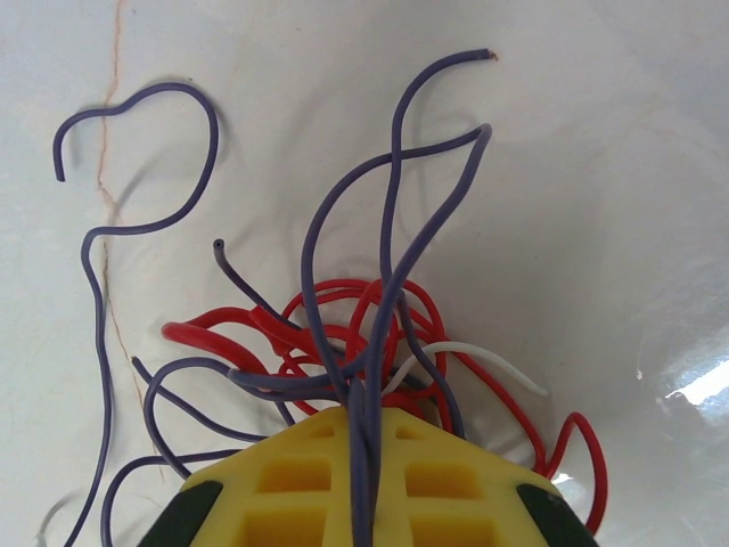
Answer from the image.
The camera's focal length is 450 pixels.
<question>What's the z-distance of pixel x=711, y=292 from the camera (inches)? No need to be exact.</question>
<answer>3 in</answer>
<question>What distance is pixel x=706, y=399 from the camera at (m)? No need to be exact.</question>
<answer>0.08 m</answer>
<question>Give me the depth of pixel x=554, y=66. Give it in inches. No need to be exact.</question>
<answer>3 in</answer>
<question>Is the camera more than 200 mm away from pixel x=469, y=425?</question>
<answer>Nope</answer>
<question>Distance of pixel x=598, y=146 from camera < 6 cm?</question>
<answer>Nope</answer>
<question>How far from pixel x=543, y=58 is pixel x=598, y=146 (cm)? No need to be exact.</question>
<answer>2 cm</answer>
